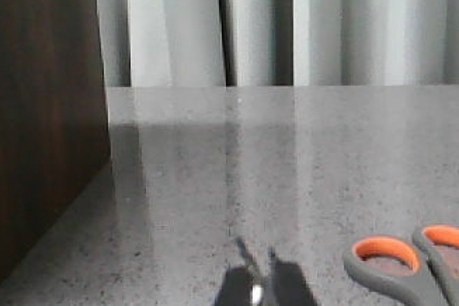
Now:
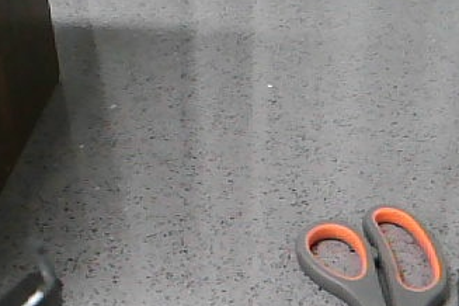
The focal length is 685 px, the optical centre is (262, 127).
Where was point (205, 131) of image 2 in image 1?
[249, 187]
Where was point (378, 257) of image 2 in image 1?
[430, 260]
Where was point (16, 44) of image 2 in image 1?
[73, 97]
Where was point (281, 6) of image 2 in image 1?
[321, 109]
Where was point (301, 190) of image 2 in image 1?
[346, 223]
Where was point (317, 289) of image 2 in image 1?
[367, 292]
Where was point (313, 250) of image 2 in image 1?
[361, 258]
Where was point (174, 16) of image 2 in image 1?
[219, 117]
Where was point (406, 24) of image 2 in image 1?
[444, 116]
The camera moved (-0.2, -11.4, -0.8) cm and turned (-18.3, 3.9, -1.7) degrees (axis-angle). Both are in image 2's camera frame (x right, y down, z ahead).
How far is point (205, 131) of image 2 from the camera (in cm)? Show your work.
Same point in image 1: (249, 187)
Lens distortion: small
Corrected for the turn = (249, 187) rotated by (18.3, -3.9, 1.7) degrees = (202, -36)
Shift in y = -36 − 131 = -167 px
Pixels from centre = -36 − 127 = -163 px
Depth = (focal length × move down − pixels from centre × move ahead) ÷ shift = (685 × (-11.4) − (-163) × (-0.8)) ÷ (-167) = (-7809 − 130.4) ÷ (-167) = -7939.4 ÷ (-167) = 47.5 cm
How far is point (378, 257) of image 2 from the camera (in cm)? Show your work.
Same point in image 1: (430, 260)
Lens distortion: small
Corrected for the turn = (430, 260) rotated by (18.3, -3.9, 1.7) degrees = (379, 43)
Shift in y = 43 − 257 = -214 px
Pixels from centre = 43 − 127 = -84 px
Depth = (focal length × move down − pixels from centre × move ahead) ÷ shift = (685 × (-11.4) − (-84) × (-0.8)) ÷ (-214) = (-7809 − 67.2) ÷ (-214) = -7876.2 ÷ (-214) = 36.8 cm
